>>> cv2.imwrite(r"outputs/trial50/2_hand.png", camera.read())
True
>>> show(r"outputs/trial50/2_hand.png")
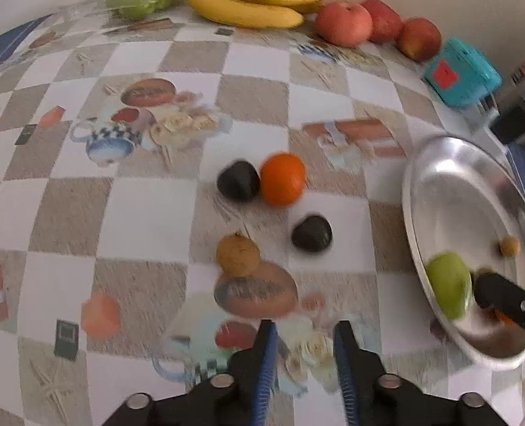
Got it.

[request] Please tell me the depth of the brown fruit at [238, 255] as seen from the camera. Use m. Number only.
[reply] 0.159
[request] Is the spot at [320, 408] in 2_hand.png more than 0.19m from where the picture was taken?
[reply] Nope
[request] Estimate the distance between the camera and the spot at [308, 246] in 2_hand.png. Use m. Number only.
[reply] 0.176
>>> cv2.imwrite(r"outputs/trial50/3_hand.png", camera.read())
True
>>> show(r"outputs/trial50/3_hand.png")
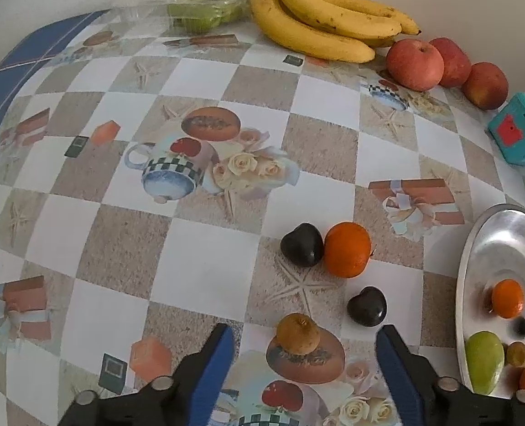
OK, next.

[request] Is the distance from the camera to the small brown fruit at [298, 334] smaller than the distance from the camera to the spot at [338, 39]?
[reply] Yep
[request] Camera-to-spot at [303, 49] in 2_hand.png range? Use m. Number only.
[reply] 0.290
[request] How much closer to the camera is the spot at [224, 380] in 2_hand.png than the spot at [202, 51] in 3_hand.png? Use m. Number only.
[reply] 0.214
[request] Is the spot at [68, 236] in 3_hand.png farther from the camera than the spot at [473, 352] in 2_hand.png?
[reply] Yep
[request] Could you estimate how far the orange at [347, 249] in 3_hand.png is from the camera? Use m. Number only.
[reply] 0.164
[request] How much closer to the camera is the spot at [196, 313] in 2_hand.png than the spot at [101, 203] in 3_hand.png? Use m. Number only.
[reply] 0.040
